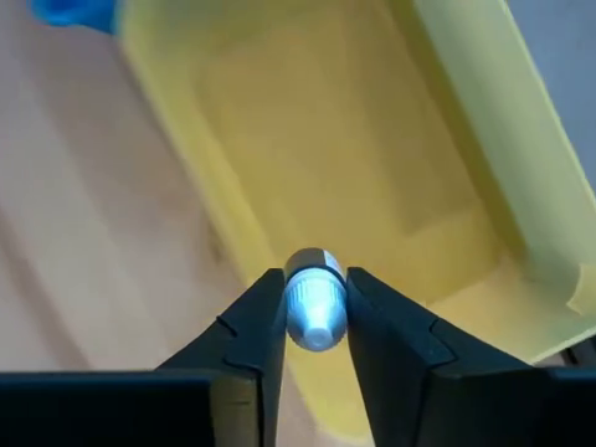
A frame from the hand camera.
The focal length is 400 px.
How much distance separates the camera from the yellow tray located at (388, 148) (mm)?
Approximately 210 millimeters

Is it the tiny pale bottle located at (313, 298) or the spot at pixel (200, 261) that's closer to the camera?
The tiny pale bottle located at (313, 298)

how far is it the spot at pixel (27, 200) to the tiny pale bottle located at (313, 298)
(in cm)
Approximately 18.2 centimeters

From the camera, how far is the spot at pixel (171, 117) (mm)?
Approximately 204 millimeters

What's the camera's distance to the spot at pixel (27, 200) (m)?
Approximately 0.203 meters

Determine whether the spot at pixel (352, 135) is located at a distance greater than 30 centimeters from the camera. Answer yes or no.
No

